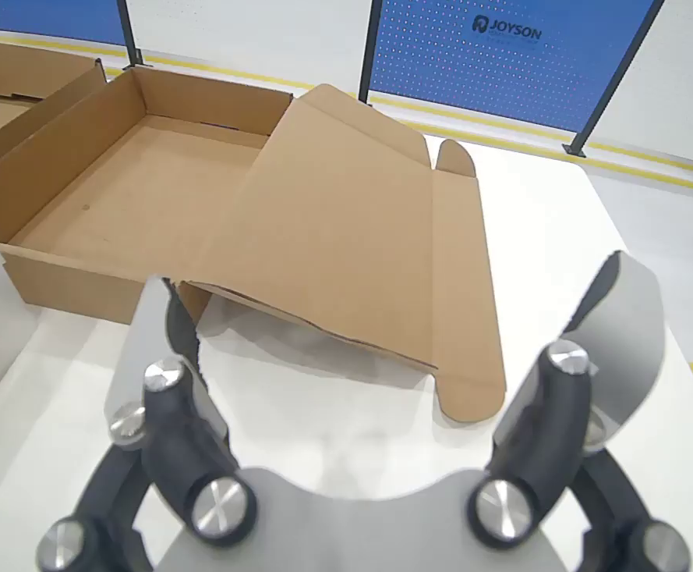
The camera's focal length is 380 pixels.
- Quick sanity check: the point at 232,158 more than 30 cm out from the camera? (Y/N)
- Y
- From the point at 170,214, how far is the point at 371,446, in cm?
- 30.1 cm
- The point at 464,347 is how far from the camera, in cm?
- 32.7 cm
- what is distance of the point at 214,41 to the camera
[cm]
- 220.4 cm
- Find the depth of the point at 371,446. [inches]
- 10.8 in
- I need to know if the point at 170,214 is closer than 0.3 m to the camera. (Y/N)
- N
